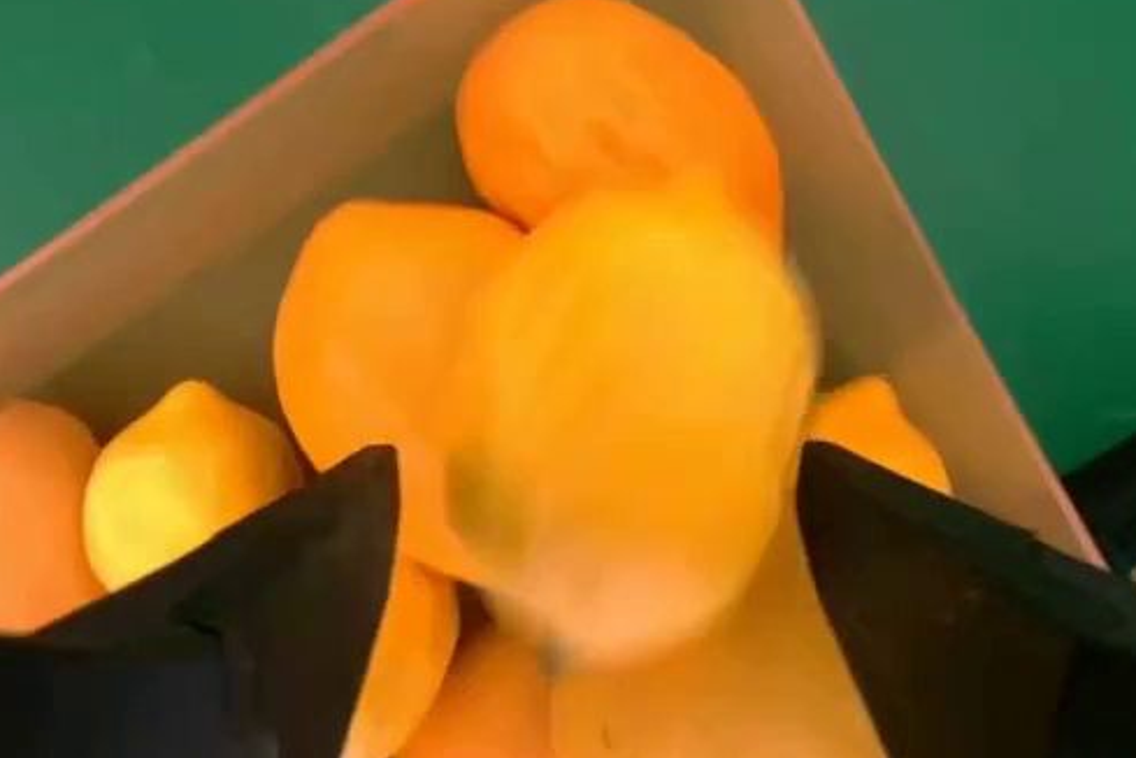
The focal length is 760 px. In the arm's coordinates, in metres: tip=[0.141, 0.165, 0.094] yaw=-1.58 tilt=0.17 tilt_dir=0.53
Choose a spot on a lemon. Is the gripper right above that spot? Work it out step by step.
Lemon: pixel (630, 428)
Going straight down, the gripper lands at: (608, 464)
Offset right in the picture: about 0.003 m
Offset up in the picture: about 0.006 m
Picture right, in the arm's axes = (cos(yaw), sin(yaw)) = (cos(-1.58), sin(-1.58)) = (-0.009, -1.000)
Picture up, in the arm's axes = (-sin(yaw), cos(yaw)) = (1.000, -0.009)
Move = offset right * picture right + offset up * picture up = 0.003 * (-0.009, -1.000) + 0.006 * (1.000, -0.009) = (0.006, -0.003) m
New position = tip + move = (0.141, 0.165) + (0.006, -0.003) = (0.147, 0.162) m
Length of the move = sqrt(0.006^2 + (-0.003)^2) = 0.007 m
Lined up (within 0.02 m)? 0.007 < 0.02, so yes
